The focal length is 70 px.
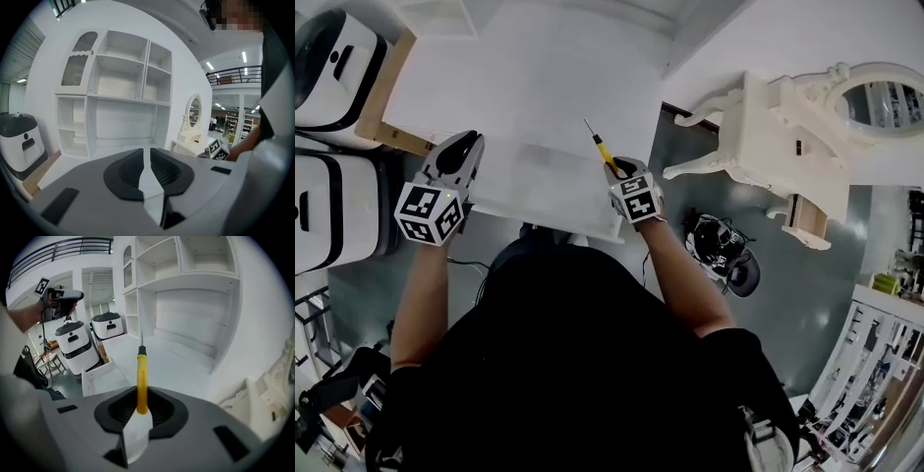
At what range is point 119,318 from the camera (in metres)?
1.138

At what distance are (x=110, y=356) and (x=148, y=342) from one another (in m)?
0.368

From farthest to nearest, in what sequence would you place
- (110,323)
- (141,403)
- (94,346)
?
(94,346)
(110,323)
(141,403)

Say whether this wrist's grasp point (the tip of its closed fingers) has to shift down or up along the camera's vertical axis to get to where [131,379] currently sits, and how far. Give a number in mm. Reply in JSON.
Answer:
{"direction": "down", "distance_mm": 76}

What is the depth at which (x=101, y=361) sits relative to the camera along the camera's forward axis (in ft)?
4.236

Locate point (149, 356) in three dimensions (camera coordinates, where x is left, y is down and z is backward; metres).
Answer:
(-0.036, 0.019, -0.499)

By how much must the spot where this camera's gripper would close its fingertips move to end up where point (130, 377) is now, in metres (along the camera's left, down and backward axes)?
(0.066, 0.067, -0.236)

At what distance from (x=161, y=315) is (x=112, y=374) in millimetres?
761

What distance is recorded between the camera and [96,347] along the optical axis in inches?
54.63

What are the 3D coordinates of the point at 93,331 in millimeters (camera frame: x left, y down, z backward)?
(968, -422, -1114)

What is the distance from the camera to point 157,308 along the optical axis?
27.79 inches

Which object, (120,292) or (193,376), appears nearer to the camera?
(193,376)

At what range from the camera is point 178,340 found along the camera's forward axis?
0.645m

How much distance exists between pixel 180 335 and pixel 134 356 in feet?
1.569

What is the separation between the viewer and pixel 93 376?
17.67 inches

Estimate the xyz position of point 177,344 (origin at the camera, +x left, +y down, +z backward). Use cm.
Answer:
(-31.7, -9.0, -63.6)

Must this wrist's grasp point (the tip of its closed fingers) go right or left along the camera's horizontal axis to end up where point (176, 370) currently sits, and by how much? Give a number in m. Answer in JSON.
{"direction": "right", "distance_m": 0.192}

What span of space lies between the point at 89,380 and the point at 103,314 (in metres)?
1.050

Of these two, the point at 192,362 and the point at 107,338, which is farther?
the point at 107,338

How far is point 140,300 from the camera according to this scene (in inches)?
22.13

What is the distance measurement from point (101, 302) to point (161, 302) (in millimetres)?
6641

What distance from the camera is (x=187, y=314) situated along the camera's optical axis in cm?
49.5

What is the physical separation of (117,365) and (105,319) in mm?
962

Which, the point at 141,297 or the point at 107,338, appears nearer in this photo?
the point at 141,297

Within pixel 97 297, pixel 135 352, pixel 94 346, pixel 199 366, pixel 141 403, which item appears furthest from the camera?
pixel 97 297

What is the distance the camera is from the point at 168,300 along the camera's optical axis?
0.567m

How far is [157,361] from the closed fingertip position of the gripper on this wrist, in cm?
35.2
